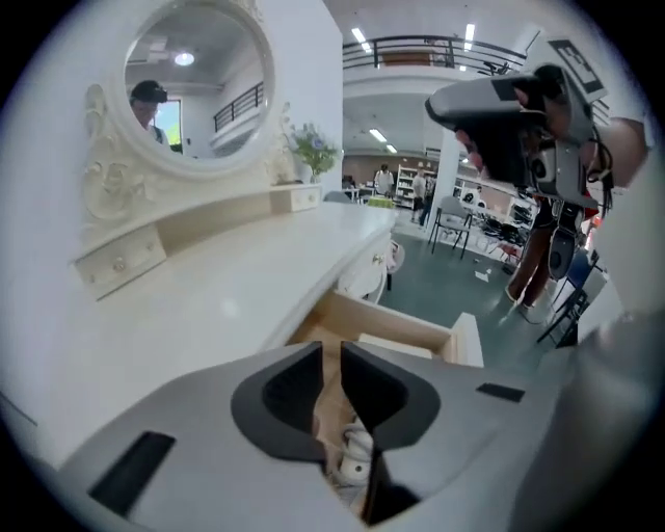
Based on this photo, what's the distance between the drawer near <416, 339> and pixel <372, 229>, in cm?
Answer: Best guess: 26.8 cm.
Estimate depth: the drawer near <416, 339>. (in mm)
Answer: Maybe 214 mm.
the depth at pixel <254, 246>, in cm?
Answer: 27.5 cm, roughly.
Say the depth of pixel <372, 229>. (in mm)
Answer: Maybe 381 mm.
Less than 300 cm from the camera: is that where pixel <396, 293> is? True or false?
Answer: True.
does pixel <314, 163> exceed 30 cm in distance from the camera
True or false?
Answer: True.
